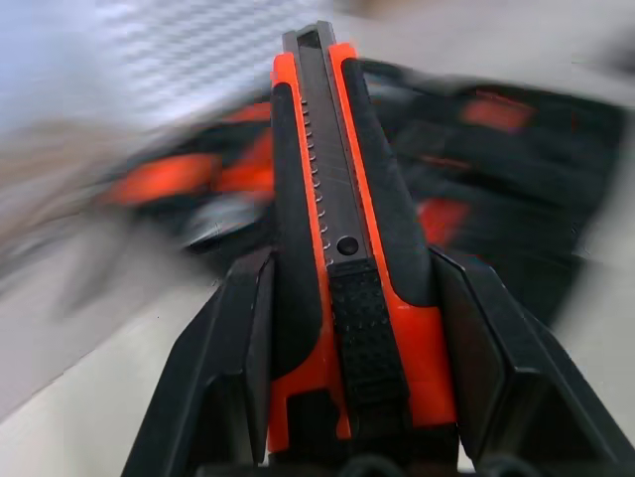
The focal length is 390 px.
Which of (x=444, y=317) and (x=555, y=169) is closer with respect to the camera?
(x=444, y=317)

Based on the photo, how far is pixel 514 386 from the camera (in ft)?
0.195

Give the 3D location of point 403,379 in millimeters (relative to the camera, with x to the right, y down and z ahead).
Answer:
(16, 26, 73)

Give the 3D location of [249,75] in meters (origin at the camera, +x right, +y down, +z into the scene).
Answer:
(-0.068, -0.164, 0.391)

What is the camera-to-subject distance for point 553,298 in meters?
0.201

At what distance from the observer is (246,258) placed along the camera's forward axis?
8.8 cm

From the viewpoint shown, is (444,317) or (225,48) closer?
(444,317)

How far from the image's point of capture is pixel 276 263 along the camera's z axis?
9.0 cm

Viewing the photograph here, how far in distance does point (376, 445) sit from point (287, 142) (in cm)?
8.0

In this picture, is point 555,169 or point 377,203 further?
point 555,169

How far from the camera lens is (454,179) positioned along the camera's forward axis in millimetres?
258

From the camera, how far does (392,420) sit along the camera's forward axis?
0.237 ft

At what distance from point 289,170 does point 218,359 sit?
6.1 cm

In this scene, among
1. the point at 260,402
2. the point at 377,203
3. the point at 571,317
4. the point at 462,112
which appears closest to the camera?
the point at 260,402

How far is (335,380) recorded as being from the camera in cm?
7.6

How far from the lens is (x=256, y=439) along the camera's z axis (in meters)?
0.066

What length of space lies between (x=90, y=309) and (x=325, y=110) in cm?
23.2

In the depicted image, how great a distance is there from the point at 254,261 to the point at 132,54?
36.3 centimetres

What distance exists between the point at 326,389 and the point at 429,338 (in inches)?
0.88

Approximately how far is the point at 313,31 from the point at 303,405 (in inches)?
5.07

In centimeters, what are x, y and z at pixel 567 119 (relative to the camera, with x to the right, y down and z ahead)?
(17.7, -8.5, 27.7)

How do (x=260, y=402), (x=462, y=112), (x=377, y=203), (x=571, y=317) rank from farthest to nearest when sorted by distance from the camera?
(x=462, y=112), (x=571, y=317), (x=377, y=203), (x=260, y=402)

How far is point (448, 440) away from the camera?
71 mm
